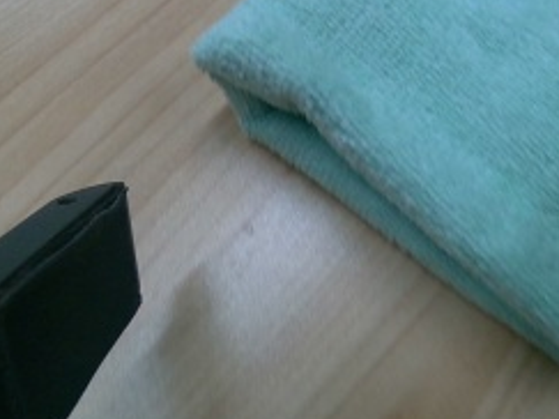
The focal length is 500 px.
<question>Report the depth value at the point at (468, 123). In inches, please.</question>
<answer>That's 4.1 inches.</answer>
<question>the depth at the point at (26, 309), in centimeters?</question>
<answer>Close to 6.5 centimeters.</answer>
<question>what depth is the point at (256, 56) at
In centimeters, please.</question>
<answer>About 11.3 centimeters from the camera.</answer>
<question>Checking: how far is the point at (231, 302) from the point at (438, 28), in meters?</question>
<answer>~0.080 meters</answer>
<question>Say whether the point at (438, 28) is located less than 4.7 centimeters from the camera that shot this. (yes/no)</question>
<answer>No.</answer>
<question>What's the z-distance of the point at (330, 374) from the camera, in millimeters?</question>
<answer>The depth is 108 millimeters.</answer>
